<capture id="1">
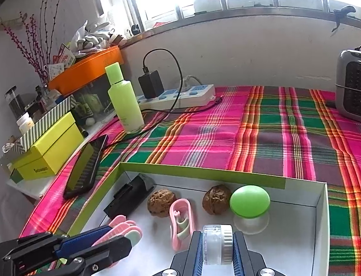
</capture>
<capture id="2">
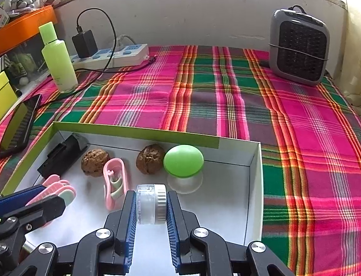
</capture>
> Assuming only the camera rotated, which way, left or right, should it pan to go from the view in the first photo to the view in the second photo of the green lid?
right
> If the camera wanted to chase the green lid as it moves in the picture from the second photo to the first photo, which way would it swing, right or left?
right
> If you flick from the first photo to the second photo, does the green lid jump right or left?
left
